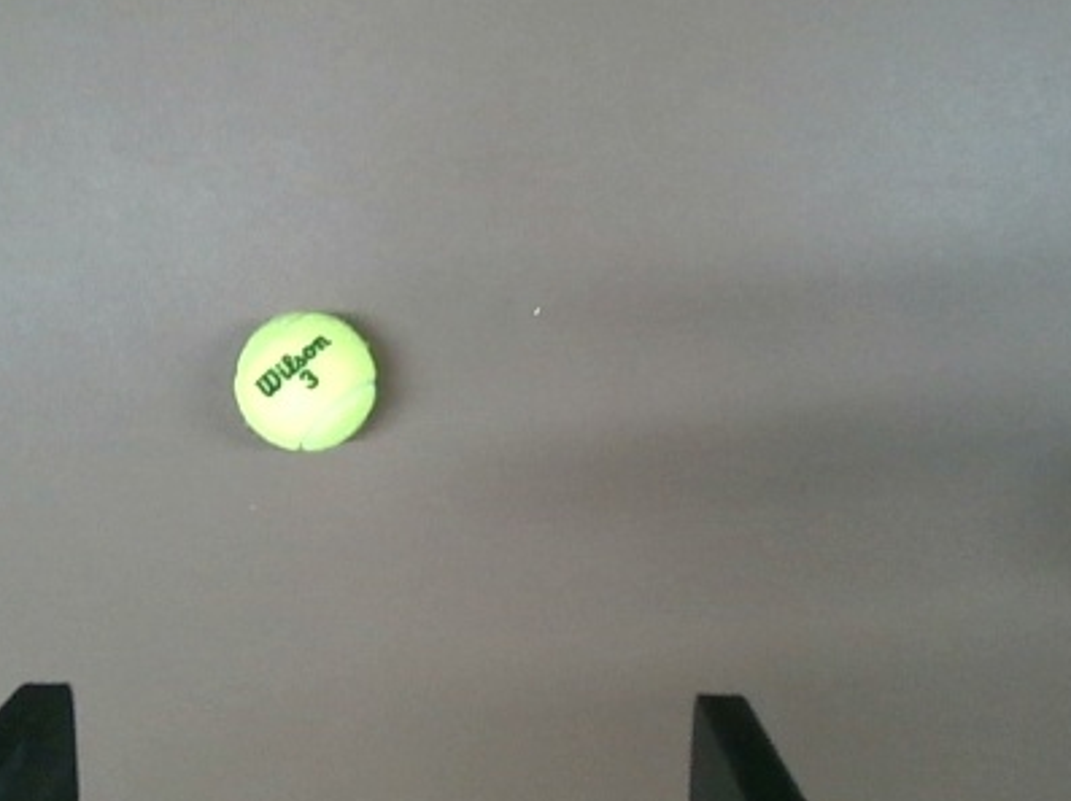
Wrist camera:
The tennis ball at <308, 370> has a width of 6.6cm.
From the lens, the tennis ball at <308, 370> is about 49.4cm away.
